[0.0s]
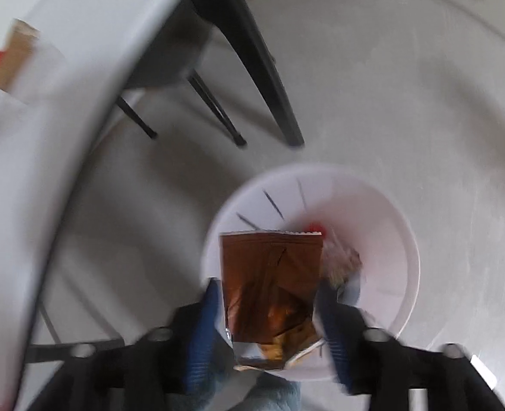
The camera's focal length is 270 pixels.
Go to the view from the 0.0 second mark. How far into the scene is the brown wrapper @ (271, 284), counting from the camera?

0.118 m

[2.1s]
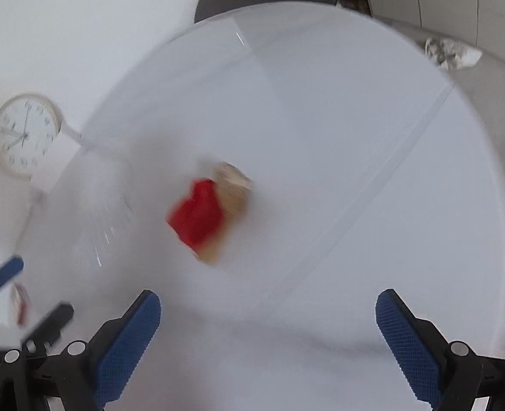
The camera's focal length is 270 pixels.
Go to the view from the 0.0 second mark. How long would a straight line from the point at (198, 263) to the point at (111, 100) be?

0.806 m

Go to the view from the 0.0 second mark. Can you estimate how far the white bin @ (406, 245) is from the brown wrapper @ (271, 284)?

0.227 m

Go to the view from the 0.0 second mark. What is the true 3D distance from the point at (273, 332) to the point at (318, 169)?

0.233 m

